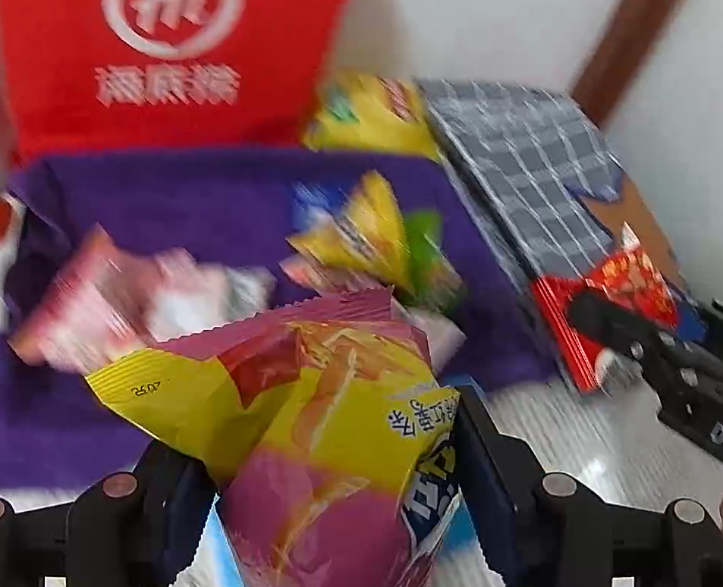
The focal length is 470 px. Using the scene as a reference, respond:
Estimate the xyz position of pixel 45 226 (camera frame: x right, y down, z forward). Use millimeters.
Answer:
(-207, -43, 253)

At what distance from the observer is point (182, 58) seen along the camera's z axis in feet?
0.86

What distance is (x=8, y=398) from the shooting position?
17.9 centimetres

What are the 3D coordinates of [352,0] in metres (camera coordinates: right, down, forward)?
(-0.006, -0.285, 0.391)

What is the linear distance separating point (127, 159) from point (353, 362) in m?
0.28

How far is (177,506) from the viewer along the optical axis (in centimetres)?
7.3

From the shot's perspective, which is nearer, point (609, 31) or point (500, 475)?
point (500, 475)

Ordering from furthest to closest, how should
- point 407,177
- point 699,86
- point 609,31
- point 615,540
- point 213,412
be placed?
point 609,31, point 699,86, point 407,177, point 213,412, point 615,540

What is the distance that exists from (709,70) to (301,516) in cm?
67.7

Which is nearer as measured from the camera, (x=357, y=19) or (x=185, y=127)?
(x=185, y=127)

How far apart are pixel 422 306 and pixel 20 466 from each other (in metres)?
0.26

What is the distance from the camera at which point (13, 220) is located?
27.4 centimetres

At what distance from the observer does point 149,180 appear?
312mm

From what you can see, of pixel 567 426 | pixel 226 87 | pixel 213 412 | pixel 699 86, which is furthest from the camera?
pixel 699 86

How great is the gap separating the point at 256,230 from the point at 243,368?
0.26m

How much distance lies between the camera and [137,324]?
212mm

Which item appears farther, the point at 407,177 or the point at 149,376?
the point at 407,177

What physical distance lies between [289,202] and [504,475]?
30.5 centimetres

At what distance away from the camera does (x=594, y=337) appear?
18.0cm

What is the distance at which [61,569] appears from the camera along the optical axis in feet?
0.20

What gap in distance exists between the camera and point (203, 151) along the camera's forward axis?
1.054 ft

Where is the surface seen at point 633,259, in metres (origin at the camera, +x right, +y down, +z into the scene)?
(0.125, -0.014, 0.187)

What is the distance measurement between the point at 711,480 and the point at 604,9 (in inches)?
23.52
